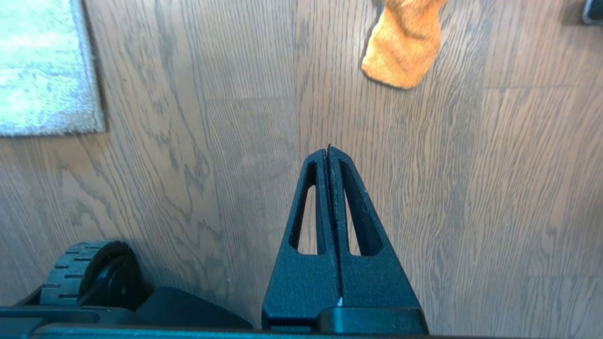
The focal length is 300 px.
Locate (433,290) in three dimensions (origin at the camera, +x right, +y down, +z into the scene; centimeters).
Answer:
(23.4, 21.2, 52.2)

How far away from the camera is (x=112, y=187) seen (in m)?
0.47

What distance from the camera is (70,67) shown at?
0.39 m

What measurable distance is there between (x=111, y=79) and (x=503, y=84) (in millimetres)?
540

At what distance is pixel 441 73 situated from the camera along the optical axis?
40.3 centimetres

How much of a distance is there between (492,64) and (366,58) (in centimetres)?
17.4

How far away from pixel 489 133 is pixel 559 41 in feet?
0.46

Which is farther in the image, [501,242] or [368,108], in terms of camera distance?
[501,242]

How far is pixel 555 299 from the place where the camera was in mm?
524

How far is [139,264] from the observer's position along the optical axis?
514 mm

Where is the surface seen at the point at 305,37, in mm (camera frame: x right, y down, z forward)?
(7, -171, 389)

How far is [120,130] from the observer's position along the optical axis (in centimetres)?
43.7

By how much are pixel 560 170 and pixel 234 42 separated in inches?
20.15

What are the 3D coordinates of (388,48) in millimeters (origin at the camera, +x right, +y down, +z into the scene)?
(110, -151, 371)

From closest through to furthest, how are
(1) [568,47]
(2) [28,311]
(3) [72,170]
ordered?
(2) [28,311], (1) [568,47], (3) [72,170]

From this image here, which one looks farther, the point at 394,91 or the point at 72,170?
the point at 72,170

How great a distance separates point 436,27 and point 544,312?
0.55 metres

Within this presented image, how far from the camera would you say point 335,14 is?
37.9 centimetres

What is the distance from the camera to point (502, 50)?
393mm

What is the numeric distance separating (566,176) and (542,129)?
0.296 ft

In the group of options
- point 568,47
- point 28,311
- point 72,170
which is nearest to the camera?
point 28,311

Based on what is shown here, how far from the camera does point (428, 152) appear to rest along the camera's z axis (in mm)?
438
